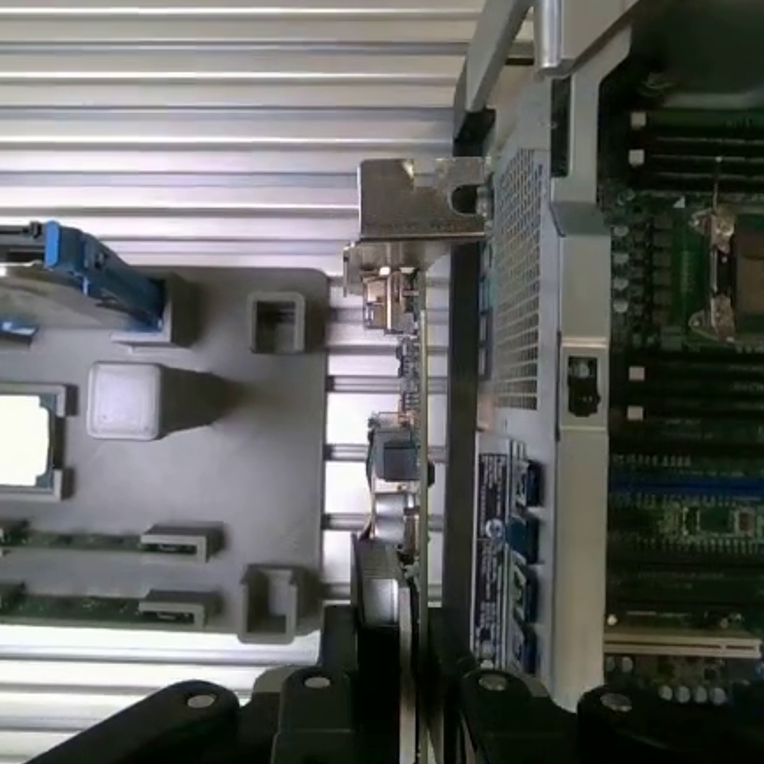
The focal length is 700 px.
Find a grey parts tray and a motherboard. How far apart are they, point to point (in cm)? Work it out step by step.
Grey parts tray: pixel (182, 525), depth ≈ 38.5 cm
Motherboard: pixel (752, 530), depth ≈ 36.5 cm
Gap across the image ≈ 30.7 cm
Depth gap = 38.5 − 36.5 = 2.0 cm
Total distance = √(gap across the image² + depth gap²) = √(30.7² + 2.0²) = 30.8 cm
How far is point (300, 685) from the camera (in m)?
0.095
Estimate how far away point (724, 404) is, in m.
0.369
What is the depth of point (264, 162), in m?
0.402
